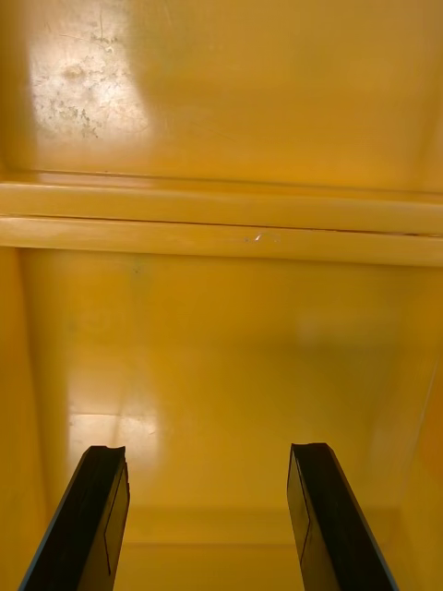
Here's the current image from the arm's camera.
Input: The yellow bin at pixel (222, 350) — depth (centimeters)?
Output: From the viewpoint of this photo, the yellow bin at pixel (222, 350) is 26.3 centimeters away.
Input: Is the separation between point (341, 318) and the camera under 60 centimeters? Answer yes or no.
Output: Yes
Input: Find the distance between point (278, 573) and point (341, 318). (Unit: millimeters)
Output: The actual distance between point (278, 573) and point (341, 318) is close to 231 millimeters.
